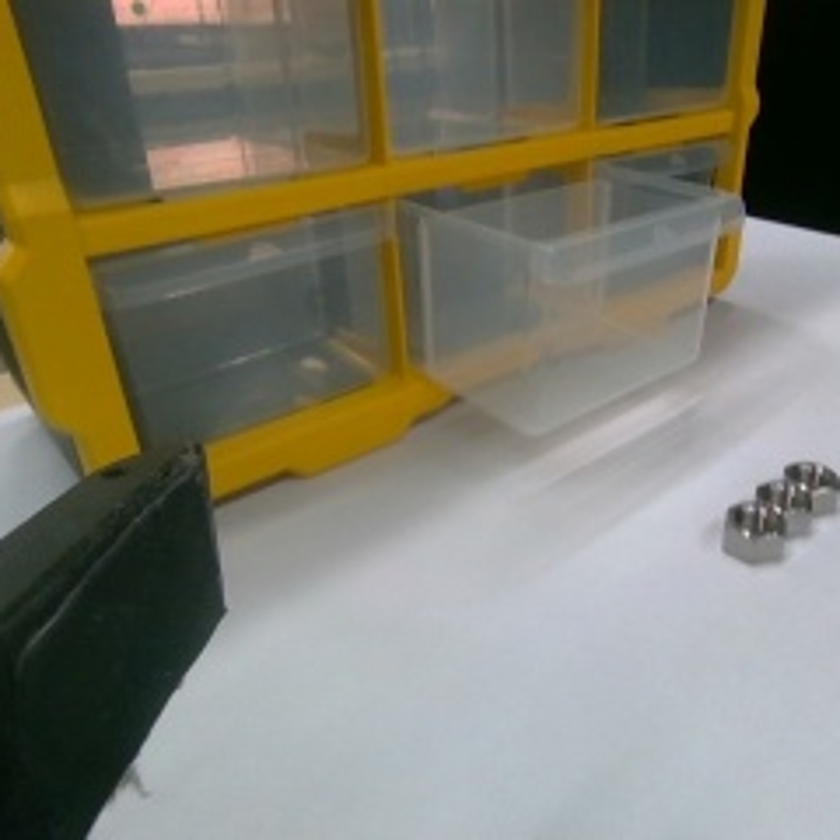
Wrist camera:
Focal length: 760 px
Prompt: What's the camera depth reading for the nuts?
[A] 1030 millimeters
[B] 286 millimeters
[C] 673 millimeters
[D] 439 millimeters
Response: [B] 286 millimeters

Prompt: What's the camera depth reading for the organizer?
[A] 128 millimeters
[B] 281 millimeters
[C] 617 millimeters
Response: [B] 281 millimeters

Prompt: Width across the nuts, please. No need to be exact.
Response: 23 millimeters

